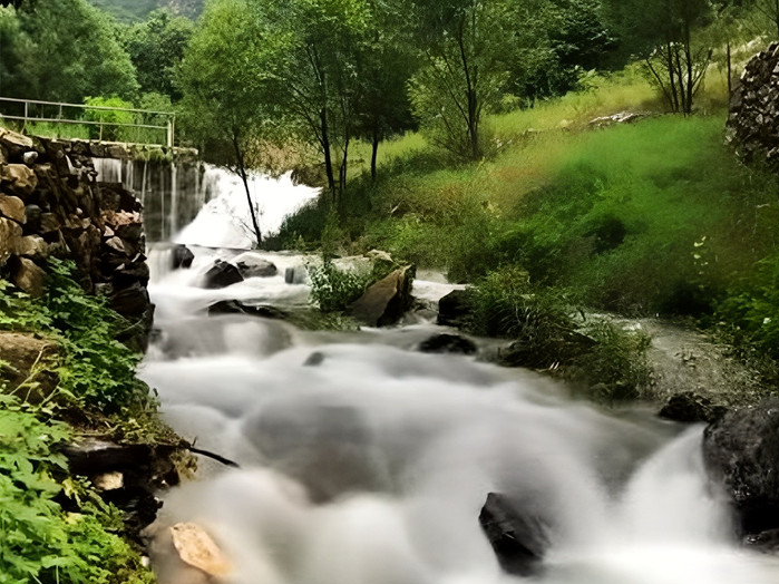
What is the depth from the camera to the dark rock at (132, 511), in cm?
269.9
